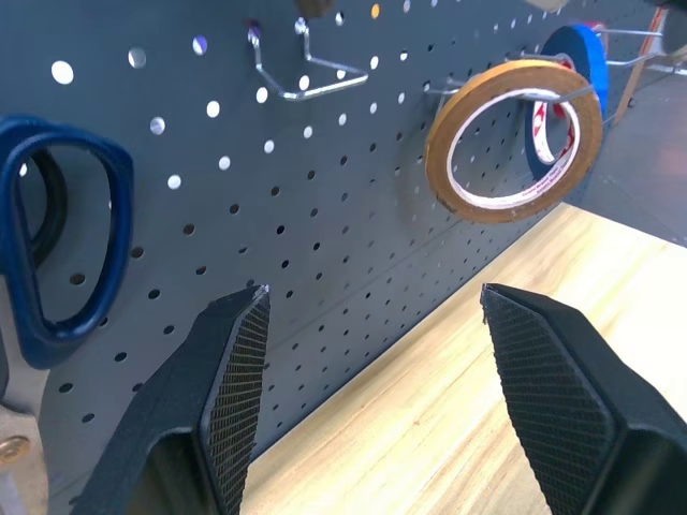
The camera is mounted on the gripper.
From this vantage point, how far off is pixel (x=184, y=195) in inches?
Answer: 7.0
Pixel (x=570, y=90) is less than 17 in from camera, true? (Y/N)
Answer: Y
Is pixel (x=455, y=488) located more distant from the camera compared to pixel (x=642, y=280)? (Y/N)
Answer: N
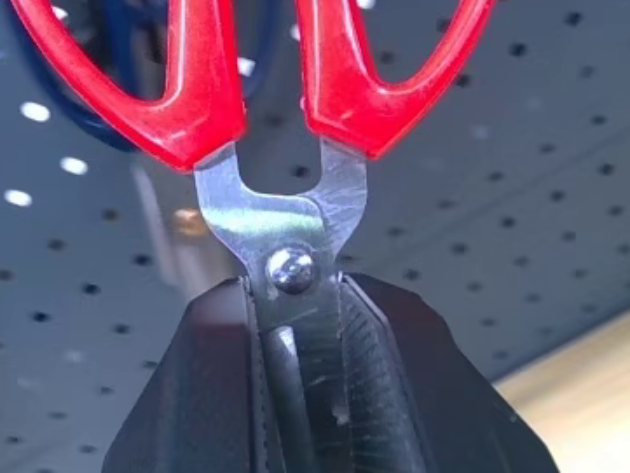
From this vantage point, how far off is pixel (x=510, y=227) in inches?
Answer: 12.3
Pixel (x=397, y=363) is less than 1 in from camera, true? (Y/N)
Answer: N
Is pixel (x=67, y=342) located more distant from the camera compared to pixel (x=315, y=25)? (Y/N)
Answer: Y
